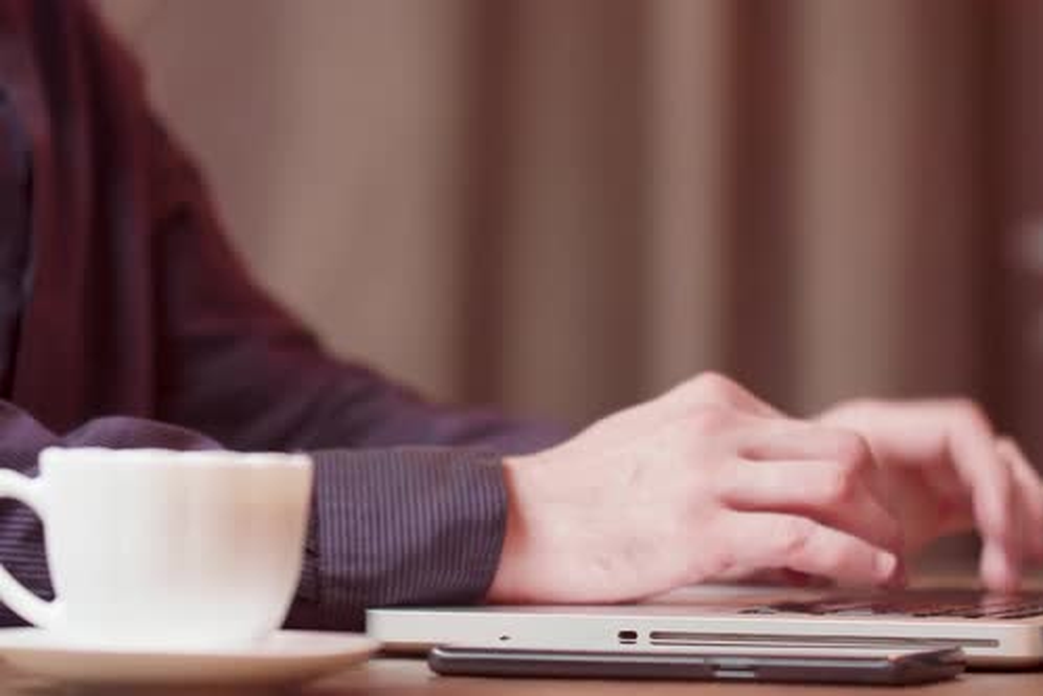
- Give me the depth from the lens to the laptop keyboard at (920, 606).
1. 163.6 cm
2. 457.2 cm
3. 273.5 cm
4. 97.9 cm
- 4.
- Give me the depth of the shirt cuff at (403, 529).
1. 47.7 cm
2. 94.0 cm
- 2.
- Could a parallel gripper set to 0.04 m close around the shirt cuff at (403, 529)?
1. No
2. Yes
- 1.
